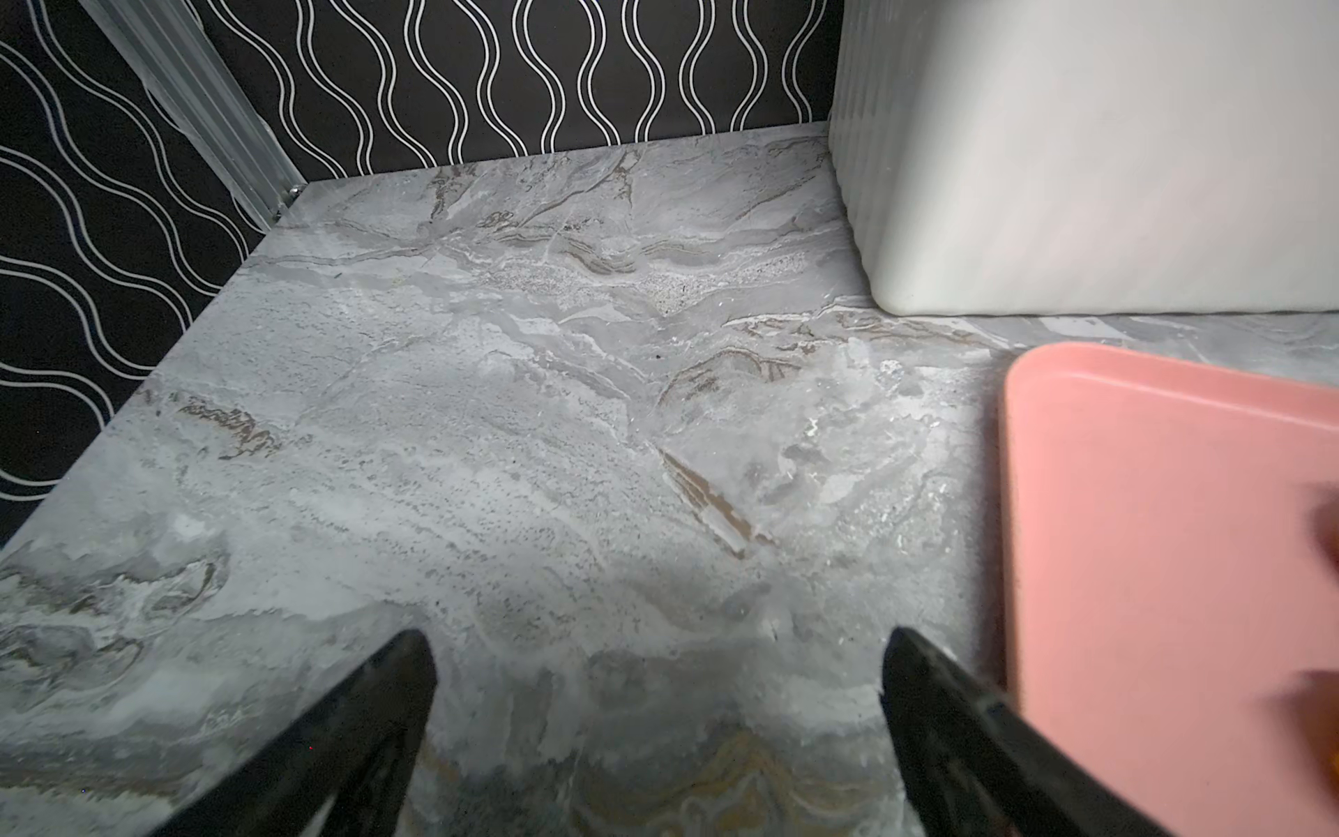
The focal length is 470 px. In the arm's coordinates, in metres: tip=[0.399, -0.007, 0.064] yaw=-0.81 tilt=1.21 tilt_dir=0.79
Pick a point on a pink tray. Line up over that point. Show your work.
Pink tray: at (1174, 466)
Spot straight below the gripper: (674, 717)
Error right in the picture ≈ 0.176 m
Error up in the picture ≈ 0.066 m
Picture right, in the arm's axes = (cos(yaw), sin(yaw)) = (cos(-0.81), sin(-0.81)) = (0.689, -0.724)
Picture up, in the arm's axes = (-sin(yaw), cos(yaw)) = (0.724, 0.689)
Move = error right × picture right + error up × picture up = 0.176 × (0.689, -0.724) + 0.066 × (0.724, 0.689) = (0.169, -0.082) m
Target = tip + move = (0.399, -0.007) + (0.169, -0.082) = (0.568, -0.089) m
Distance to move = √(0.169² + (-0.082)²) = 0.188 m
Lined up before moving (within 0.02 m)? 0.188 ≥ 0.02, so no
